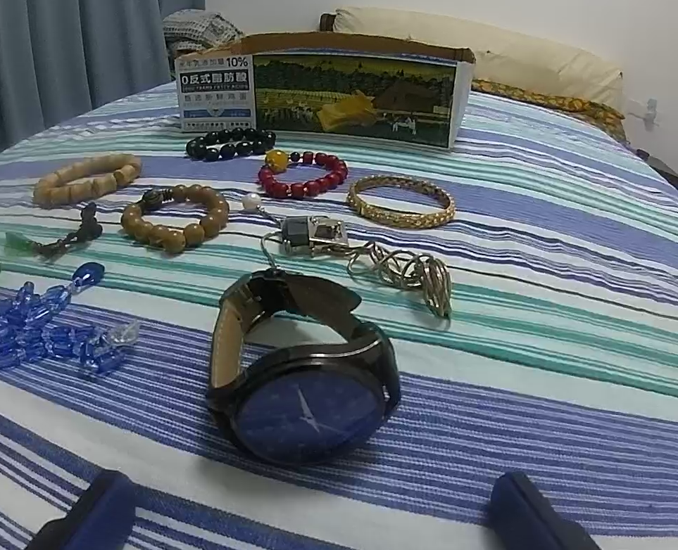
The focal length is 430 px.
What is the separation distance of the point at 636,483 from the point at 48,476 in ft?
0.605

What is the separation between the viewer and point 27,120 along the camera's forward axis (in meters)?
1.218

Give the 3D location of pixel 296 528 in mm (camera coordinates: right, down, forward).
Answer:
(-10, 62, 93)

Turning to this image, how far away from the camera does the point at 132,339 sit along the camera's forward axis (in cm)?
14.4

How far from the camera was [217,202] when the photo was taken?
239 millimetres

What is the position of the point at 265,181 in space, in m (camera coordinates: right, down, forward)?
(-0.046, -0.061, 0.272)

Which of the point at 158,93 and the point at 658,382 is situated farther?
the point at 158,93

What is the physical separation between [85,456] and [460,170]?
0.319 m

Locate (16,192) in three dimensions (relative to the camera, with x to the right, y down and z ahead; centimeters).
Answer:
(-27.8, -8.6, 29.8)

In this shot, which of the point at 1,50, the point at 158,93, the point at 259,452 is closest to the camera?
the point at 259,452

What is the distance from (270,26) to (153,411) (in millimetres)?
2787

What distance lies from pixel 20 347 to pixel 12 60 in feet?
5.216

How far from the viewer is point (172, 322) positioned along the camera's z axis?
159 millimetres

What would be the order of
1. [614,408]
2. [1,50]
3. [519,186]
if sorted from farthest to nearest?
1. [1,50]
2. [519,186]
3. [614,408]

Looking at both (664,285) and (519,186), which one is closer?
(664,285)

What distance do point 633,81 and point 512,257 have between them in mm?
2726

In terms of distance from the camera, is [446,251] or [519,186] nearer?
[446,251]

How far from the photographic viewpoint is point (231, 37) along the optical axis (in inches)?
88.31

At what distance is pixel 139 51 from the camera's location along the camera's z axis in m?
1.665

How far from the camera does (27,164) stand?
14.71 inches

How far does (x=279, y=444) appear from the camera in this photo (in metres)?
0.101

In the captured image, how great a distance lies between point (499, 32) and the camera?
6.546 ft

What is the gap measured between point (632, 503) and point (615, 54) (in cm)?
278.6
